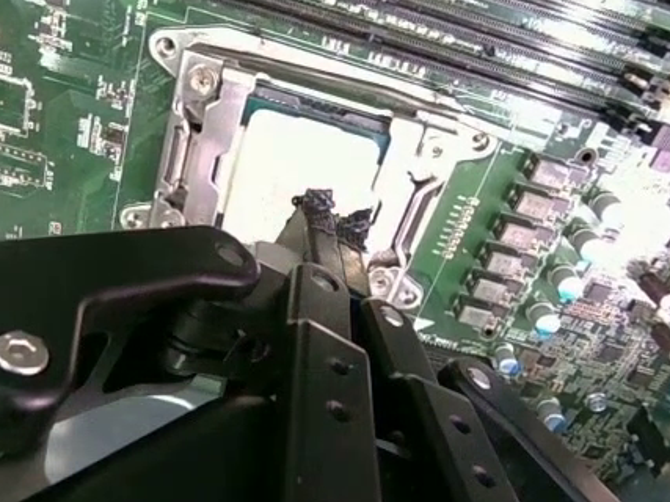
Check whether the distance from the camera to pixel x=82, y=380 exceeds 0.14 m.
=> No
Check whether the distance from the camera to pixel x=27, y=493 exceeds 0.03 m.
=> Yes
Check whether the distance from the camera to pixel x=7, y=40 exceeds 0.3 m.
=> No
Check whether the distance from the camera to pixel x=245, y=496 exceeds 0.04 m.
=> Yes
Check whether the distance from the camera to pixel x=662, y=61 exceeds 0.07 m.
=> Yes
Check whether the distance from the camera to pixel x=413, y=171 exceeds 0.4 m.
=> No
